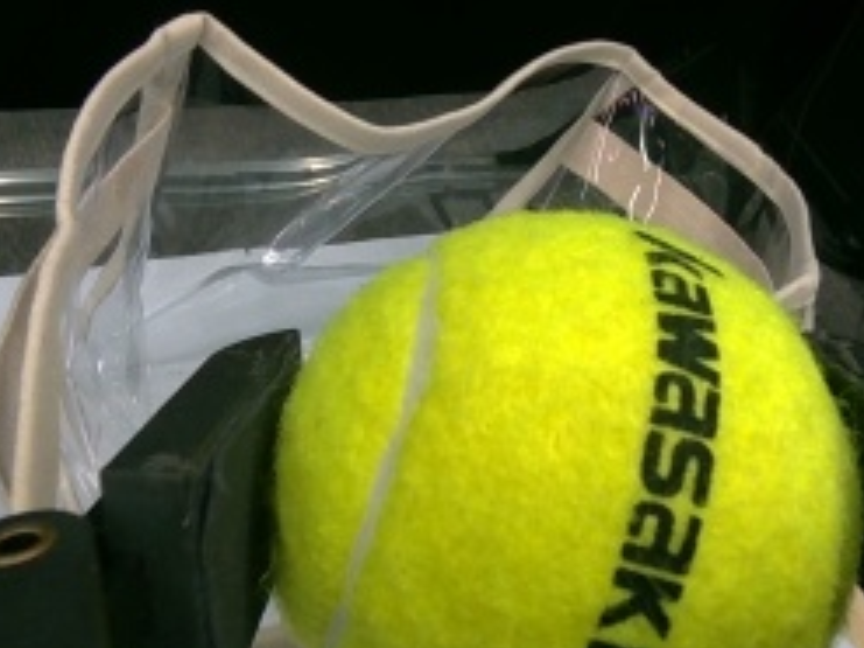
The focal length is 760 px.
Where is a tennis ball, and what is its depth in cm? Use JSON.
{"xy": [571, 492], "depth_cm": 6.5}
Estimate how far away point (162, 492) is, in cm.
6.6
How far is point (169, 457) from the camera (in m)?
0.07
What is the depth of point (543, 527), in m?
0.07
